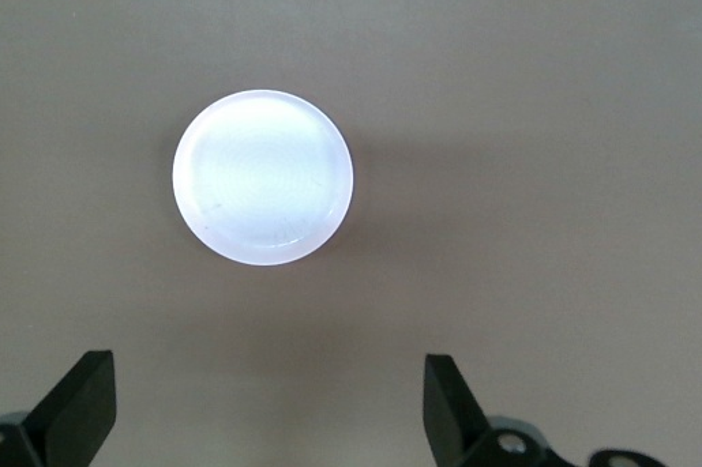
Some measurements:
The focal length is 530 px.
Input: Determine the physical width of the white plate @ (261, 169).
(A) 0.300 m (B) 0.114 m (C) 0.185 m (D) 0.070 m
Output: C
